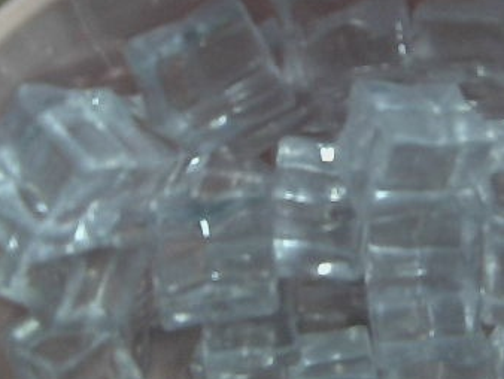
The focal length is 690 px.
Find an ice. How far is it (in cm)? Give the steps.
Position in the image: (209, 115)
Edges: (175, 22), (243, 148)
Span in pixels = sqrt((243 - 175)**2 + (148 - 22)**2) = 143 px
Physical span ~ 3.0 cm
Depth = focal length * physical span / span in pixels = 690 * 3.0 / 143 = 14.5 cm
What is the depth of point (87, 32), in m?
0.13
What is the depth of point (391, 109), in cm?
14.1
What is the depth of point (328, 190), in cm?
14.6
